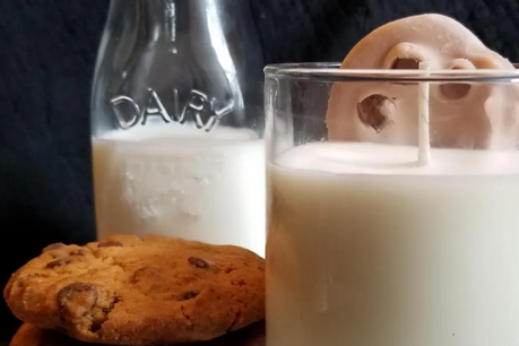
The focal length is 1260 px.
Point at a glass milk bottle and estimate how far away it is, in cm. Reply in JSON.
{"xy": [180, 77], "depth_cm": 42.8}
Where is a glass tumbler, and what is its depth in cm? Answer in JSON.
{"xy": [422, 285], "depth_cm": 27.8}
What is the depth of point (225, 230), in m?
0.41
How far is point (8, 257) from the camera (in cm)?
48.2
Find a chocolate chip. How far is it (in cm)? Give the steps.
Pixel: (86, 303)
Edges: (59, 292), (110, 312)
Span in the image = √((110 − 59)² + (312 − 292)²) = 55 px
Actual span ≈ 1.3 cm
Depth = focal length × actual span ÷ span in the image = 1260 × 1.3 ÷ 55 = 29.8 cm
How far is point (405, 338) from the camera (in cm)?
28.2
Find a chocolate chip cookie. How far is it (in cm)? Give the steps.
Pixel: (140, 290)
Edges: (5, 292), (262, 290)
Span in the image = √((262 − 5)² + (292 − 290)²) = 257 px
Actual span ≈ 6.5 cm
Depth = focal length × actual span ÷ span in the image = 1260 × 6.5 ÷ 257 = 31.9 cm
